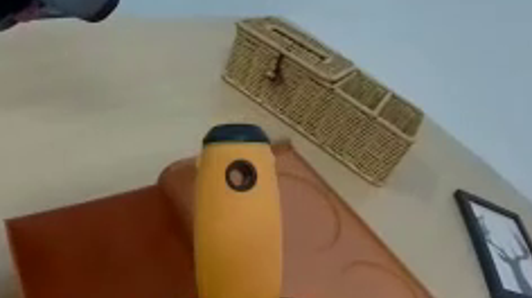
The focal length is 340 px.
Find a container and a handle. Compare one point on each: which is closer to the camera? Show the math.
Container: pixel (350, 260), depth ≈ 24.7 cm
Handle: pixel (235, 247), depth ≈ 10.5 cm
Depths: 10.5 < 24.7
Closer to the camera: handle
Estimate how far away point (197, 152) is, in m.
0.392
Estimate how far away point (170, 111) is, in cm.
43.5
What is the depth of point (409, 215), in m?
0.430
